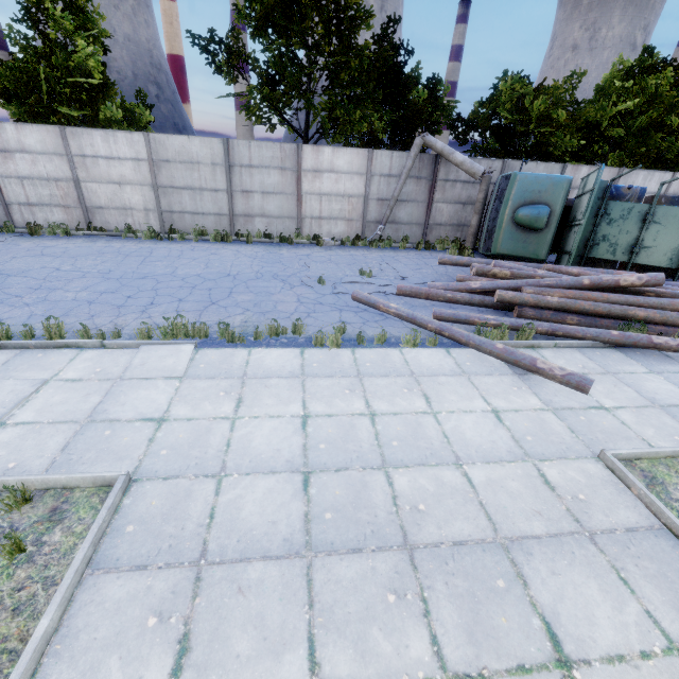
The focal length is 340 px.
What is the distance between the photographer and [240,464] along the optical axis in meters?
4.20

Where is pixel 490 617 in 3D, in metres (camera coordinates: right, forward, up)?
(1.31, 2.93, -2.40)

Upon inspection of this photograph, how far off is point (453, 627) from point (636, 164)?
20994 mm

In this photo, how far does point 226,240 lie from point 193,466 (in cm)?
1158

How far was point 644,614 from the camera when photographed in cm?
303

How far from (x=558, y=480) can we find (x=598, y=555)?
93 cm

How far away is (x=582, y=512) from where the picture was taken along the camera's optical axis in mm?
3895

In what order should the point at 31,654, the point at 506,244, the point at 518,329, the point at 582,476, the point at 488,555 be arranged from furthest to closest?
1. the point at 506,244
2. the point at 518,329
3. the point at 582,476
4. the point at 488,555
5. the point at 31,654

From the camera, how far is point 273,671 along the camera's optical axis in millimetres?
2545

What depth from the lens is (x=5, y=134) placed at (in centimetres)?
1241

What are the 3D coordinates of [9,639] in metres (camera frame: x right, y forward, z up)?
(-2.54, 2.61, -2.30)

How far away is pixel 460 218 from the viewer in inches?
616

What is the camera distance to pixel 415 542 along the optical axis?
3.47 metres

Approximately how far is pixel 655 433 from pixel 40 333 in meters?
10.9

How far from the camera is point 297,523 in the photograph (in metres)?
3.57

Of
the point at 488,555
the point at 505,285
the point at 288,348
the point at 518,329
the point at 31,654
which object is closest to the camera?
the point at 31,654

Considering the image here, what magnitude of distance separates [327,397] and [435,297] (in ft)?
17.2

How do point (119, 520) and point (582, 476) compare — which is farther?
point (582, 476)

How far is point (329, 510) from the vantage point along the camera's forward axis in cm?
372

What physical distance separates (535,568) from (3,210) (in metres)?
19.8

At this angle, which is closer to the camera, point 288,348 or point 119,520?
point 119,520

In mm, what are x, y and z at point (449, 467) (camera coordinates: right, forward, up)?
(1409, 4355, -1640)
